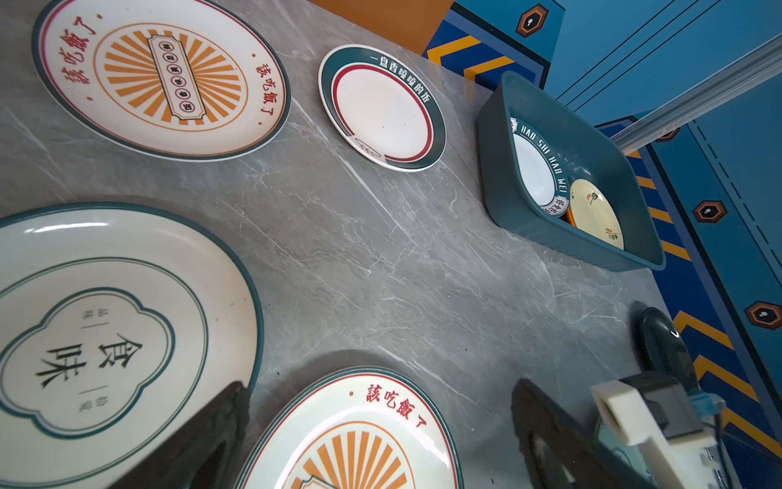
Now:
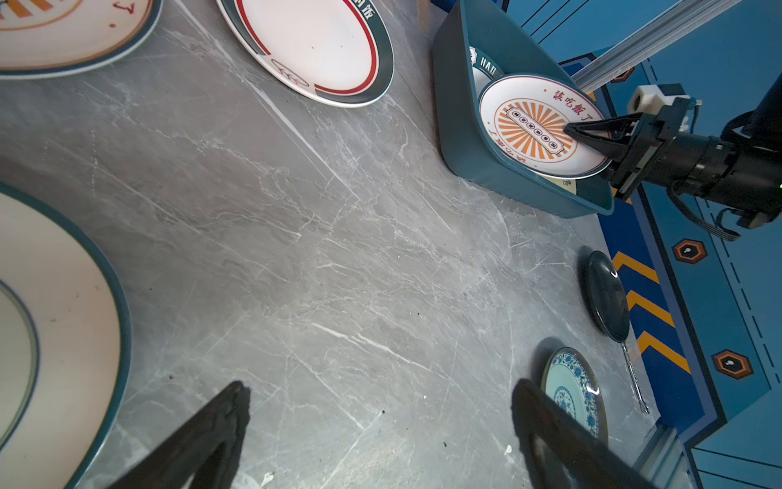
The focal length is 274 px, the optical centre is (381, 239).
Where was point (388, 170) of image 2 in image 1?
[440, 222]
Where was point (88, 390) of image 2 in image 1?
[232, 372]
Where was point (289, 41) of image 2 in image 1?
[367, 123]
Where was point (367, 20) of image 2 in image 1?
[424, 103]
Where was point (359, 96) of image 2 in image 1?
[418, 162]
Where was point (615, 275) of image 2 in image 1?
[676, 335]
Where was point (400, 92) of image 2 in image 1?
[450, 157]
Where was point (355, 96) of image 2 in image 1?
[415, 162]
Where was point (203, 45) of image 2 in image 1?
[310, 130]
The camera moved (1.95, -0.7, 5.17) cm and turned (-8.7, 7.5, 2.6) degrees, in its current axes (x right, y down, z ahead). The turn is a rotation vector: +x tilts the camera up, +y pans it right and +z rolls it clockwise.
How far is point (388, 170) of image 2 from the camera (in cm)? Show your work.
Same point in image 1: (440, 222)
Lens distortion: small
Without the rotation = (440, 222) rotated by (8.7, -7.5, -2.6) degrees = (402, 178)
Shift in x = 402 - 388 = 14 px
Pixels from centre = 402 - 381 = 21 px
Depth = (focal length * move right - pixels from centre * move ahead) / shift = (274 * 1.95 - 21 * 5.17) / 14 = (534.3 - 108.57) / 14 = 425.73 / 14 = 30.4 cm
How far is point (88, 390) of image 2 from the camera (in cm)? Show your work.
Same point in image 1: (232, 372)
Lens distortion: small, but non-square pixels can throw off triangulation
Depth by eye ≈ 13.4 cm
